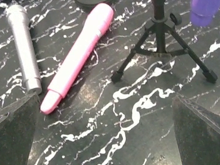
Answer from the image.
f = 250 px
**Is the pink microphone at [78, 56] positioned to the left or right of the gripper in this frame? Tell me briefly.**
left

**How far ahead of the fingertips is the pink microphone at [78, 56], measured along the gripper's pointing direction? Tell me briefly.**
Around 21.5 cm forward.

